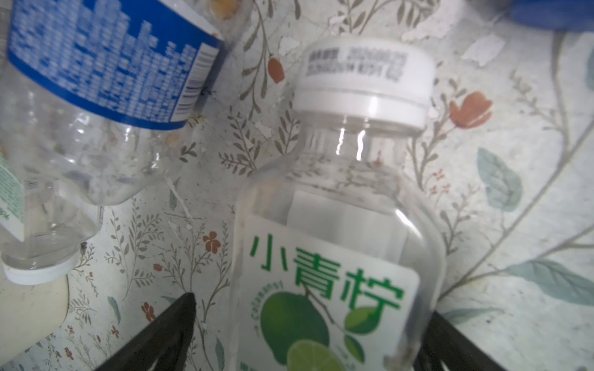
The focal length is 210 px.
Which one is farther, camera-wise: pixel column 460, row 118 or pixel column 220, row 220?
pixel column 220, row 220
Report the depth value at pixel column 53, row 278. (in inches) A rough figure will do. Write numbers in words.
seven inches
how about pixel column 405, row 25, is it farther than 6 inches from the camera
no
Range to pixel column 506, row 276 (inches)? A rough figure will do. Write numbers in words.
three inches
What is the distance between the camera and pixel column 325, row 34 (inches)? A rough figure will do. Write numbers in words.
three inches
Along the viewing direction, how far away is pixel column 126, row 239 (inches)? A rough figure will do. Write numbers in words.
seven inches
